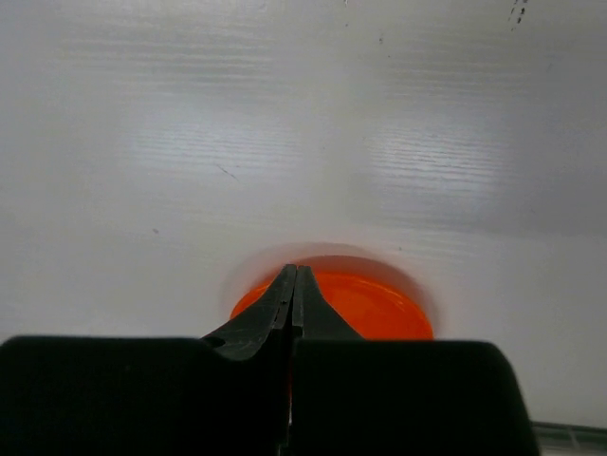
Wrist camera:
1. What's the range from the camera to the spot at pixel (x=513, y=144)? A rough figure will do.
19 cm.
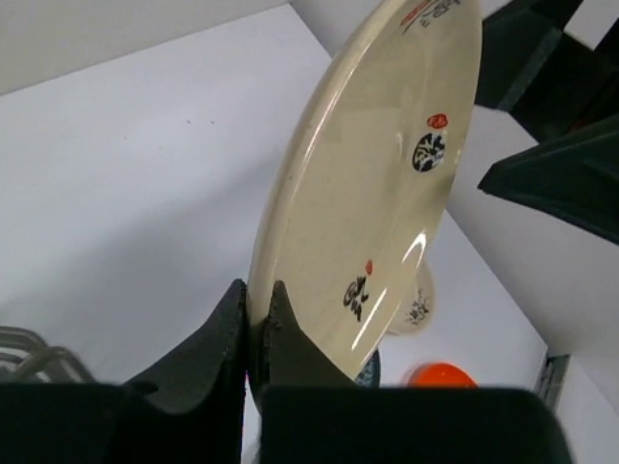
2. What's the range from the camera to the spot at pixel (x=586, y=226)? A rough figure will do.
21 cm.
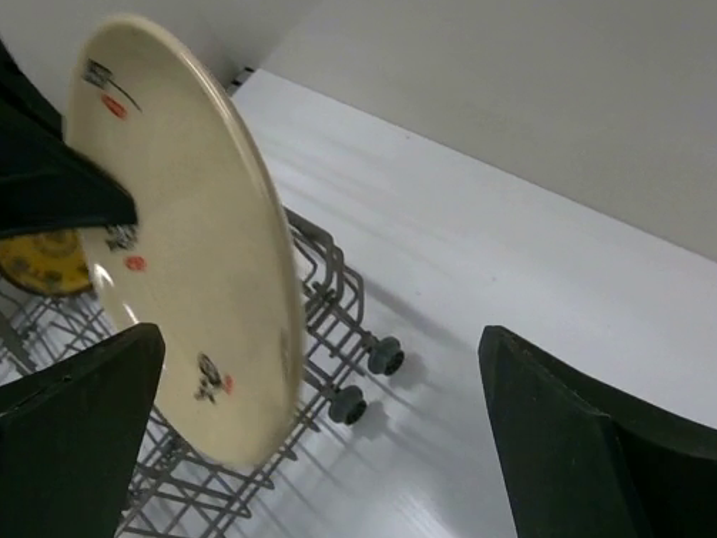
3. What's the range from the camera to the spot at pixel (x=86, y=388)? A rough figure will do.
10 cm.
